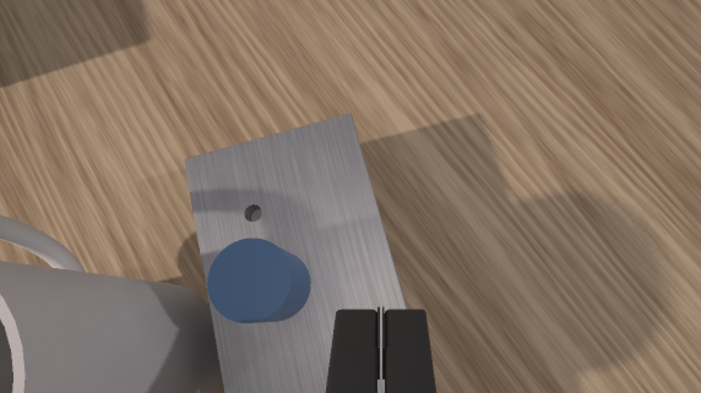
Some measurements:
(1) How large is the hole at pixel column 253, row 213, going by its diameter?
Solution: 9 millimetres
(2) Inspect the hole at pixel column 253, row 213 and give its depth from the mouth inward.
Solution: 8 millimetres
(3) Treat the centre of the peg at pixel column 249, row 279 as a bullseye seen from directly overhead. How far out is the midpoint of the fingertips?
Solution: 54 millimetres
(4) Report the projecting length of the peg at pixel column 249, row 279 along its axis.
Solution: 31 millimetres
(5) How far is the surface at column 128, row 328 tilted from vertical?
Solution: 0 degrees
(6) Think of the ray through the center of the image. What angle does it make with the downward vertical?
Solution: 19 degrees
